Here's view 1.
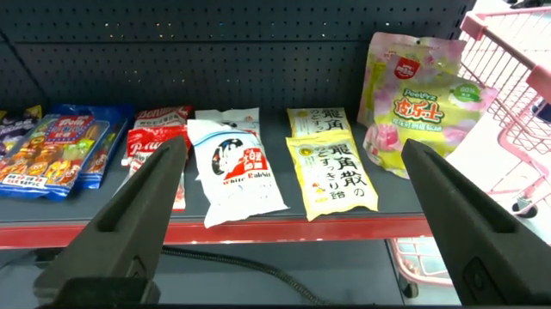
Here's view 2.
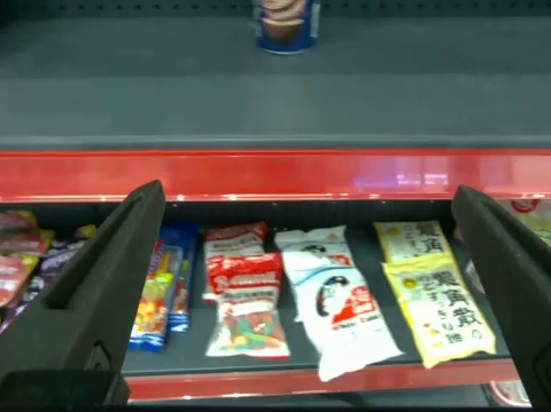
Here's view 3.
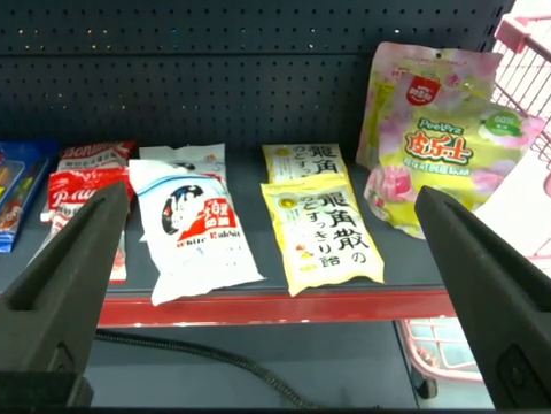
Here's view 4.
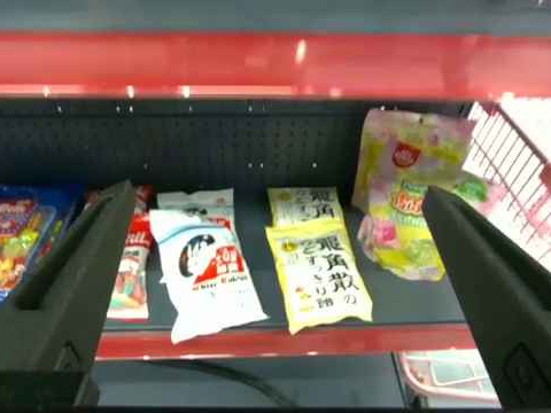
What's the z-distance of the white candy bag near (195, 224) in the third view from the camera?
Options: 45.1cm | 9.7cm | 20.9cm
45.1cm
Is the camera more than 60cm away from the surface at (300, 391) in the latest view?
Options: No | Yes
Yes
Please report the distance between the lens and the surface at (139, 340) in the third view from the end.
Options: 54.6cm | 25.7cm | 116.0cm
54.6cm
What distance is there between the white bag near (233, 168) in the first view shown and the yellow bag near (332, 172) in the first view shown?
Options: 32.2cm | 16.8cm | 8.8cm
16.8cm
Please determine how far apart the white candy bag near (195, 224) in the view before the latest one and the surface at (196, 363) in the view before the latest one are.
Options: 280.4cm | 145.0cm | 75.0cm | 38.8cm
38.8cm
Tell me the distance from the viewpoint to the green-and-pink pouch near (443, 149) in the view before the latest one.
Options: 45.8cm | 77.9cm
45.8cm
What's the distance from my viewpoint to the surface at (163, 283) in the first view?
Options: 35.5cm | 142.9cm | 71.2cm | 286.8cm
71.2cm
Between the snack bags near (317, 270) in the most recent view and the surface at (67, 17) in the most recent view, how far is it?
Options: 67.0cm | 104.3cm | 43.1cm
43.1cm
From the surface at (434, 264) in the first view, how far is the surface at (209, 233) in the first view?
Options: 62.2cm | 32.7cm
62.2cm
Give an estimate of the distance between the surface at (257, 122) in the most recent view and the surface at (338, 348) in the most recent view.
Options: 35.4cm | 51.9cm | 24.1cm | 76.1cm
35.4cm
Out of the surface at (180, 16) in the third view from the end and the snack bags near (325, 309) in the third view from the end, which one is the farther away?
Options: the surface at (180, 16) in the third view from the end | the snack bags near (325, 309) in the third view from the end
the snack bags near (325, 309) in the third view from the end
